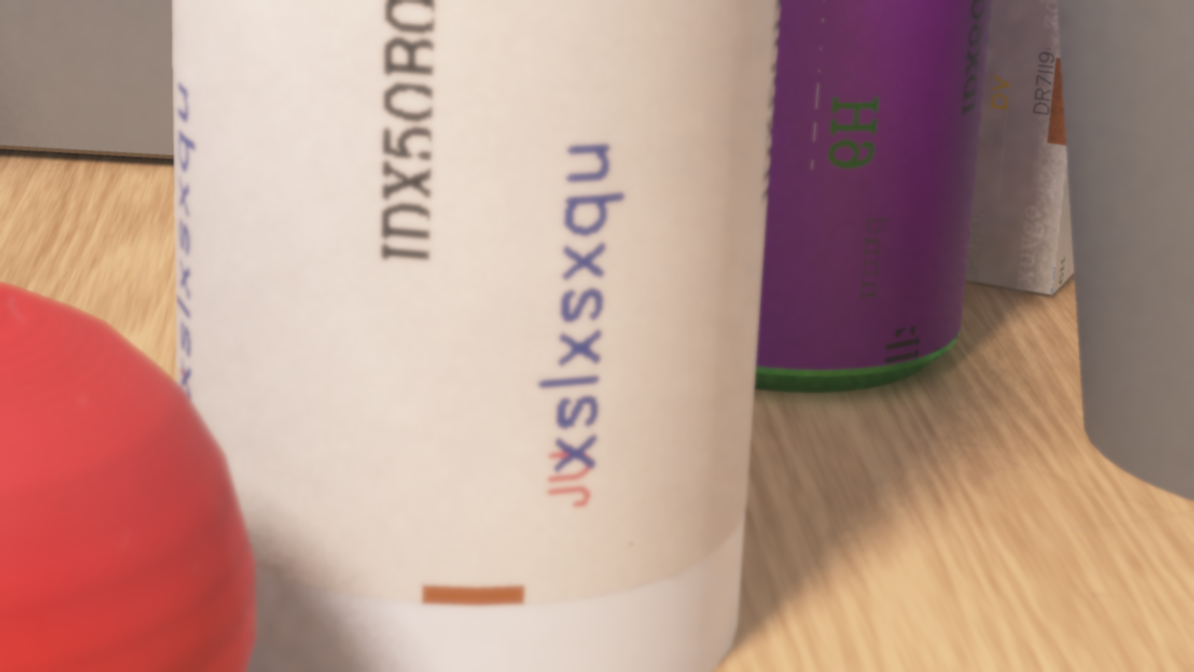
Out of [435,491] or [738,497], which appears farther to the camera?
[738,497]

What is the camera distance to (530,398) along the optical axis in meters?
0.25

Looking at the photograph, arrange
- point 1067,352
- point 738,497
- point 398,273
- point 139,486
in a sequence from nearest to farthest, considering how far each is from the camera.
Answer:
1. point 139,486
2. point 398,273
3. point 738,497
4. point 1067,352

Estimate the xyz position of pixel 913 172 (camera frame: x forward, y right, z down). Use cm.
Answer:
(35.2, 4.4, -2.3)

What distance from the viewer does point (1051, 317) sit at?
0.40 meters

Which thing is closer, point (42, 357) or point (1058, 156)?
point (42, 357)

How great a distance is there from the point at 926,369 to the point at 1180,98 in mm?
78

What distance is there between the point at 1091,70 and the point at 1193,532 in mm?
60

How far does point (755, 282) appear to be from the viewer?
0.27 meters

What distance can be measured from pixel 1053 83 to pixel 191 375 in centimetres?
18.2

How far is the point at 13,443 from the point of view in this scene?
0.20 meters

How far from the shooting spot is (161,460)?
20.8cm

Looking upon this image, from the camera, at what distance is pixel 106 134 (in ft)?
1.50

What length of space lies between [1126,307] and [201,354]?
5.07 inches

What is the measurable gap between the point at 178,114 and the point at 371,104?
31 millimetres

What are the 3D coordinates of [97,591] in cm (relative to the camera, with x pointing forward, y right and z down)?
(19.8, -3.9, 2.0)

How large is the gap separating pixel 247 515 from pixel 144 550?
2.28 inches

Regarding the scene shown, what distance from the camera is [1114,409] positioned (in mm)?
337

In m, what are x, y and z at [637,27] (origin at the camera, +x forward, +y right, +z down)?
(0.240, 0.004, -0.030)

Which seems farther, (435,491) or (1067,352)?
(1067,352)

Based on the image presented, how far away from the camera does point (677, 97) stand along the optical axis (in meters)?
0.24

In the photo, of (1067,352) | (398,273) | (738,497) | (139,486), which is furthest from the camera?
(1067,352)

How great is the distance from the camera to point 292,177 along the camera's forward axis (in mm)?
245
